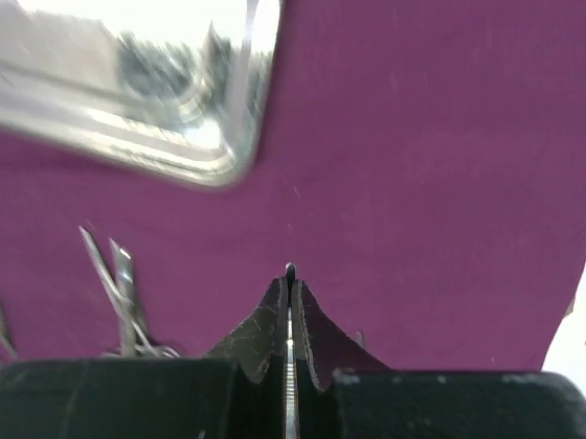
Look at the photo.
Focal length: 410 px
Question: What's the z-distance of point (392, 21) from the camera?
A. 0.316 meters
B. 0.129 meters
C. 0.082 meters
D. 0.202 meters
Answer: D

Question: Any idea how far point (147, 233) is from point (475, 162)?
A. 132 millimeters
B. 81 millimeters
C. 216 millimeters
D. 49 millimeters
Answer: C

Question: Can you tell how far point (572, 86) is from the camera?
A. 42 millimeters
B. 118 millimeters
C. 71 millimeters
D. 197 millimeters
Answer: D

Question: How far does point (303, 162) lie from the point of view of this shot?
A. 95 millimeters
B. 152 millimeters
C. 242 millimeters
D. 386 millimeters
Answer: C

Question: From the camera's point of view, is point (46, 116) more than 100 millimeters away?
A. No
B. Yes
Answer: B

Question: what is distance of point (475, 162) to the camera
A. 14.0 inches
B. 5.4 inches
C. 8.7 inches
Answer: C

